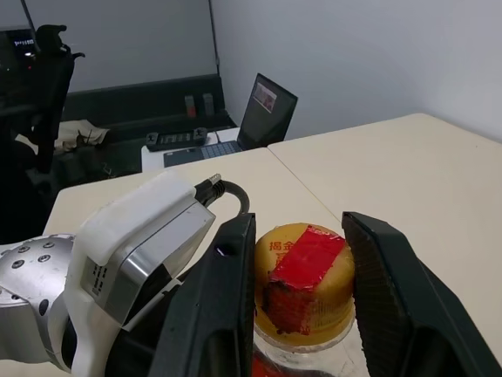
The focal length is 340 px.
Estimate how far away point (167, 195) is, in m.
0.112
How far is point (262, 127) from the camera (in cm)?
95.9
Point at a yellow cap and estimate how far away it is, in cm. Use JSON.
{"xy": [308, 314], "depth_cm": 8.2}
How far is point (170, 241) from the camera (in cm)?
10.7
